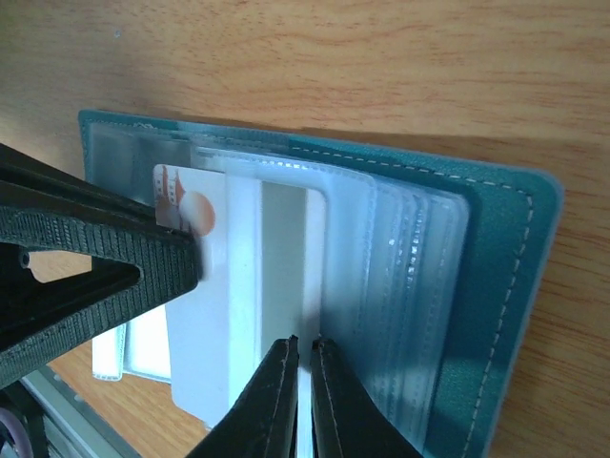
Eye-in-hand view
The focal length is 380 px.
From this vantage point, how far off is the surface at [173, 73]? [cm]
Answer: Around 11.4 centimeters.
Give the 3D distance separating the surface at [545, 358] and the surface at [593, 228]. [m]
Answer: Looks like 0.027 meters.
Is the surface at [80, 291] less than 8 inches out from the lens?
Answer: yes
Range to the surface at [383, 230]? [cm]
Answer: Close to 8.0 centimeters.
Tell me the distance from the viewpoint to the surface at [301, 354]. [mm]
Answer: It's roughly 95 millimeters from the lens.
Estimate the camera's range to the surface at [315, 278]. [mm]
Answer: 89 millimeters from the camera.
